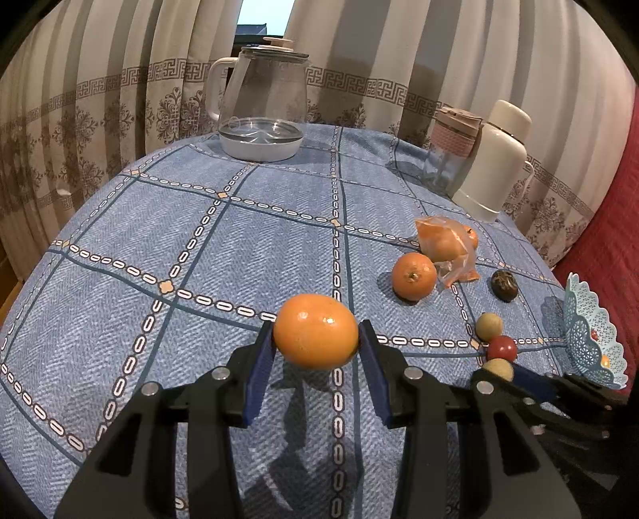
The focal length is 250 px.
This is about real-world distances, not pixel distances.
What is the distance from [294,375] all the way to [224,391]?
0.071 metres

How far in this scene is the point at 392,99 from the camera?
0.421m

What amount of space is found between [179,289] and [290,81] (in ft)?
1.136

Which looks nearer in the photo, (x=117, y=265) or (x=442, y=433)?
(x=442, y=433)

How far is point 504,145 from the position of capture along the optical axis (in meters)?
0.309

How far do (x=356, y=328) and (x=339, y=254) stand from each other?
121 mm

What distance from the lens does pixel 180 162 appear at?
279mm

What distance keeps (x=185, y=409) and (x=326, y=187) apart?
300mm

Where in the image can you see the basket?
(591, 335)

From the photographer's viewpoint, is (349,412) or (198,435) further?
(349,412)

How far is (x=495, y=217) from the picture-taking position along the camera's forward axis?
0.406 meters

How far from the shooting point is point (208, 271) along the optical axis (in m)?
0.176

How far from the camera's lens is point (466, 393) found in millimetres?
65

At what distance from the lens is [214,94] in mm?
346

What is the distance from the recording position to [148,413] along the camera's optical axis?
0.167 ft

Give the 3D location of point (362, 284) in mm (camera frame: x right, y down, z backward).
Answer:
(38, 17, -204)

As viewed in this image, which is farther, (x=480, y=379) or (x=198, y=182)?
(x=198, y=182)

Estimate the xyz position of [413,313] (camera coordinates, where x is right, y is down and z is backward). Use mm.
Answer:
(81, 42, -191)
